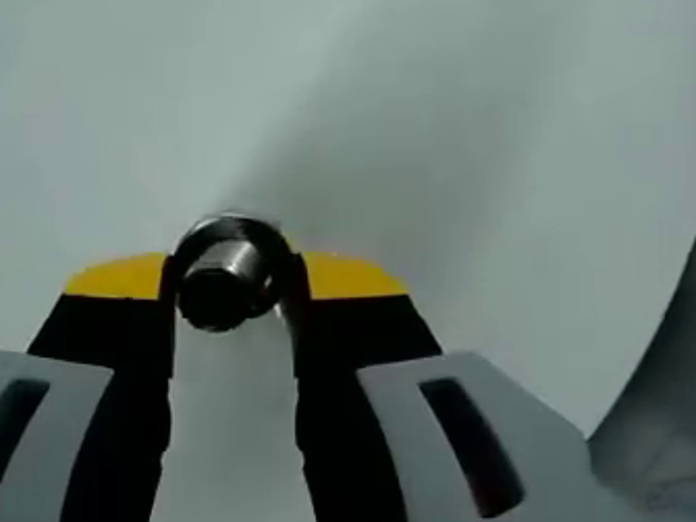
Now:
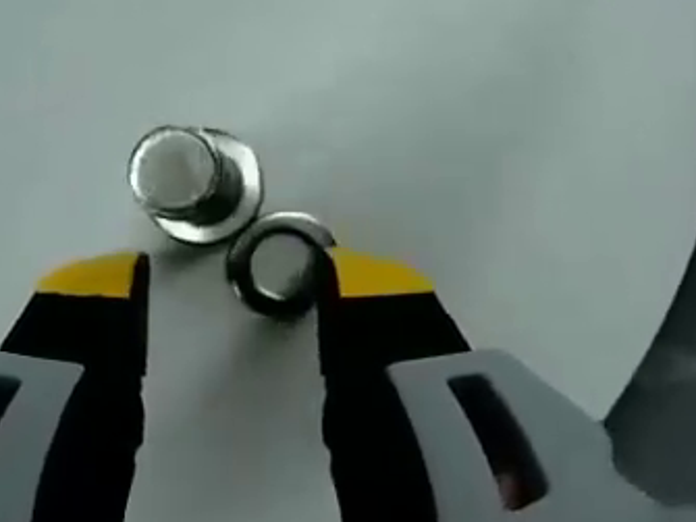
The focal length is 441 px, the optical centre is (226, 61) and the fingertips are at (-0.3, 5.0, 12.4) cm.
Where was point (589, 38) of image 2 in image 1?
[577, 18]
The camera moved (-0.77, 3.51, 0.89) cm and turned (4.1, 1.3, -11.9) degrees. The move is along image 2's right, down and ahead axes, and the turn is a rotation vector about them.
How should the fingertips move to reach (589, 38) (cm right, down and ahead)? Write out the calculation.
Same point in image 1: (577, 18)
Lens distortion: too large to triangulate
Depth by eye ~ 15.1 cm
Right of the camera ~ 16.6 cm
Down from the camera ~ -1.1 cm
Offset = (right, down, depth) - fingertips = (16.6, -1.1, 15.1) - (-0.3, 5.0, 12.4) = (16.9, -6.1, 2.7) cm
Between the fingers? no
